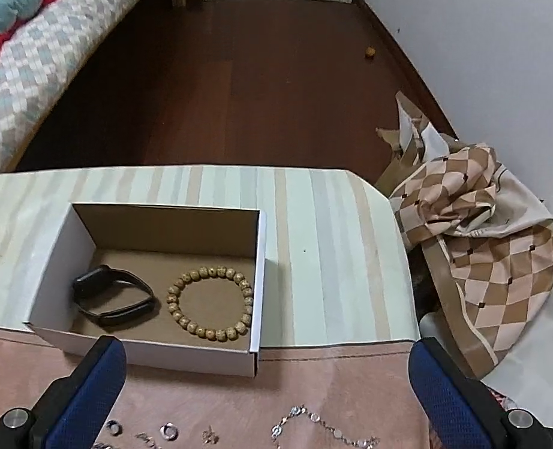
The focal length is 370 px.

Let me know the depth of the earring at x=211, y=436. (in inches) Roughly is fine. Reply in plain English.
The earring at x=211, y=436 appears at a camera distance of 10 inches.

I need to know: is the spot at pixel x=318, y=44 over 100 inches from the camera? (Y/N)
N

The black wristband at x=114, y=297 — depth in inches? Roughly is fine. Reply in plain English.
From the lens, the black wristband at x=114, y=297 is about 13 inches away.

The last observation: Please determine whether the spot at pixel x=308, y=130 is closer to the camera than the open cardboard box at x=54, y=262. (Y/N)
N

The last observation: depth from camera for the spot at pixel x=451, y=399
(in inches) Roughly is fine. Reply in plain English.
The spot at pixel x=451, y=399 has a depth from the camera of 3 inches.

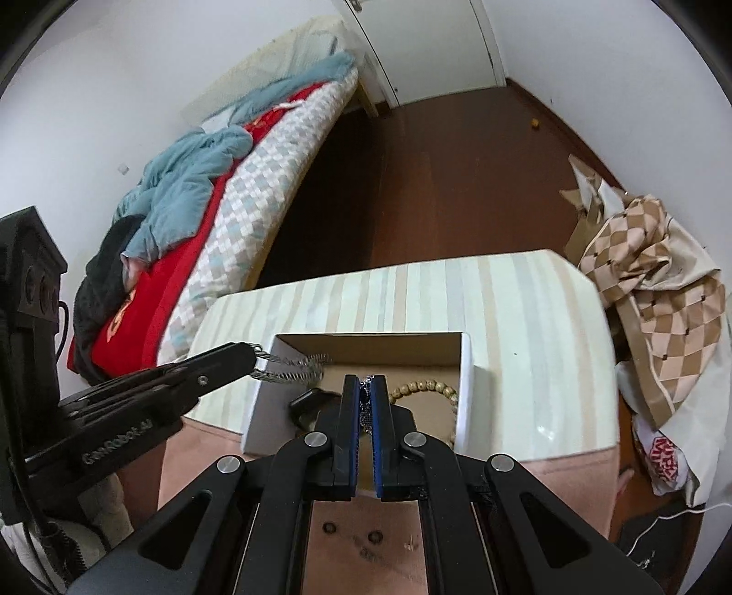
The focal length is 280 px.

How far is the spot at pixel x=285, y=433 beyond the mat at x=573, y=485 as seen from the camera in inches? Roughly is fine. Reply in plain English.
From the camera, the spot at pixel x=285, y=433 is more distant than the mat at x=573, y=485 by 4 inches.

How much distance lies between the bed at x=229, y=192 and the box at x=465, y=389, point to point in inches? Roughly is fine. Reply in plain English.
A string stretched from the bed at x=229, y=192 to the box at x=465, y=389 would measure 29 inches.

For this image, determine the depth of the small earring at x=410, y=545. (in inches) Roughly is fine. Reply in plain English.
Relative to the camera, the small earring at x=410, y=545 sits at a depth of 7 inches.

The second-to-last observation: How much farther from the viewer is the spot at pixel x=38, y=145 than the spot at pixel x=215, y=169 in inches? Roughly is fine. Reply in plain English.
With the spot at pixel x=215, y=169 set to zero depth, the spot at pixel x=38, y=145 sits at 26 inches.

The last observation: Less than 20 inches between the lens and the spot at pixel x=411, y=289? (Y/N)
Y

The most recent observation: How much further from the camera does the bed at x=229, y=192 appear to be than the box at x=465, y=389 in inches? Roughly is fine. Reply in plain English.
The bed at x=229, y=192 is more remote from the camera than the box at x=465, y=389 by 19 inches.

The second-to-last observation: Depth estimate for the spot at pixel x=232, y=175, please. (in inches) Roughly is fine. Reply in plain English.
The range from the camera to the spot at pixel x=232, y=175 is 16 inches.

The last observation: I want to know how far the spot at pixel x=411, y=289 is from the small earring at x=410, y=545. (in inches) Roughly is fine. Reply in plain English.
The spot at pixel x=411, y=289 and the small earring at x=410, y=545 are 10 inches apart.

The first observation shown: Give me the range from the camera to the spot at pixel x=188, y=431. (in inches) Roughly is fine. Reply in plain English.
The spot at pixel x=188, y=431 sits 10 inches from the camera.

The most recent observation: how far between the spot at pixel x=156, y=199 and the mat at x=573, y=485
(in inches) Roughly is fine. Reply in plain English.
The estimated distance from the mat at x=573, y=485 to the spot at pixel x=156, y=199 is 50 inches.

